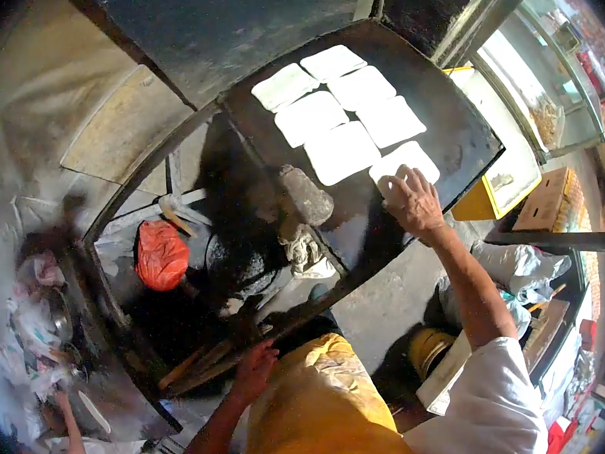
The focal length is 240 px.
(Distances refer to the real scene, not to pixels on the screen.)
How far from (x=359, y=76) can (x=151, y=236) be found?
3.376 ft

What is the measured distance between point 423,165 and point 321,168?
24.2cm

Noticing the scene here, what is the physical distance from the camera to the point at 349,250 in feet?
1.66

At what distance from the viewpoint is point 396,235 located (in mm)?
497

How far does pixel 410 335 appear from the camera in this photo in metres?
1.15

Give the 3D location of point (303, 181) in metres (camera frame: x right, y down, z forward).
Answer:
(0.003, -0.090, 0.462)

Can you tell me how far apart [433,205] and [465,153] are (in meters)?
0.23

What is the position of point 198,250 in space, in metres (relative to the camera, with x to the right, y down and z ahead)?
(-0.518, 0.117, 1.097)

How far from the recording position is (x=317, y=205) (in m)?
0.47

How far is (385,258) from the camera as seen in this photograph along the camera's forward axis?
1.645 feet

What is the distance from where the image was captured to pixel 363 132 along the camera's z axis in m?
0.51

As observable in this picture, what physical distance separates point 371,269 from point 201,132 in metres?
0.64

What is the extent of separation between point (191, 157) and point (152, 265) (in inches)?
22.21

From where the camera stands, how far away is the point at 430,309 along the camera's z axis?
3.759ft

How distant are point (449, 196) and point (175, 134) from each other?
2.451ft

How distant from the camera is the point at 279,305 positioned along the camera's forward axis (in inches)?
45.28

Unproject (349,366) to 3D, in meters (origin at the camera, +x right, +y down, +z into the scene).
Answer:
(0.131, 0.384, 0.563)

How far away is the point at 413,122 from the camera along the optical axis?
49.5 cm
